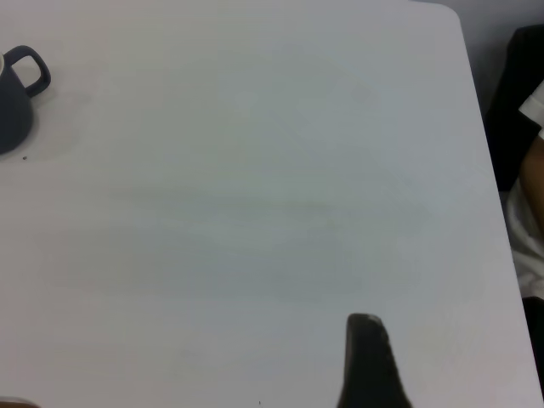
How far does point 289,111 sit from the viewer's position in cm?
60.6

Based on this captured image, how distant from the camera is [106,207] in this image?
525mm

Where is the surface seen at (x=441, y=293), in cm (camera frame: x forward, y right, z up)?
(50.1, 16.8, -8.2)

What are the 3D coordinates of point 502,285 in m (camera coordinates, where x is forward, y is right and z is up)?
(0.509, 0.230, -0.075)

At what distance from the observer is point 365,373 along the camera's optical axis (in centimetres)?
10.0

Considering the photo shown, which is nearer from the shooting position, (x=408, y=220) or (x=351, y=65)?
(x=408, y=220)

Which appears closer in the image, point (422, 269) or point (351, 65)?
point (422, 269)

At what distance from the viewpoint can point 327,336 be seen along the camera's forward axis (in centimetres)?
47.2

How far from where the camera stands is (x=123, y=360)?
44.9cm

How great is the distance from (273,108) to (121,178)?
19.2 centimetres

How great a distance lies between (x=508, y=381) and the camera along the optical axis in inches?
18.17

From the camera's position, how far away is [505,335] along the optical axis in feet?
1.586

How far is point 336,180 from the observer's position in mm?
560

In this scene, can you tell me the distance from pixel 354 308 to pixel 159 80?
349mm

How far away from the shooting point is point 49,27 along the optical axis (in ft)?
2.133

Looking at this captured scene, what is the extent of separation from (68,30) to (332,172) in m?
0.378

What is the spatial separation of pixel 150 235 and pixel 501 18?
26.50 inches

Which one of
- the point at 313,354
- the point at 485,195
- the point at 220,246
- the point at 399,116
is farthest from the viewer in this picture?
the point at 399,116

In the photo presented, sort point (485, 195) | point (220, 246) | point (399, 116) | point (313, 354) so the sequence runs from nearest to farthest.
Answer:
1. point (313, 354)
2. point (220, 246)
3. point (485, 195)
4. point (399, 116)

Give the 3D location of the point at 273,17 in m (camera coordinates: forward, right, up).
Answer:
(0.687, 0.008, 0.253)

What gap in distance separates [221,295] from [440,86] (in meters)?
0.380

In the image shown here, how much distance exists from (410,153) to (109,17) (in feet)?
1.360
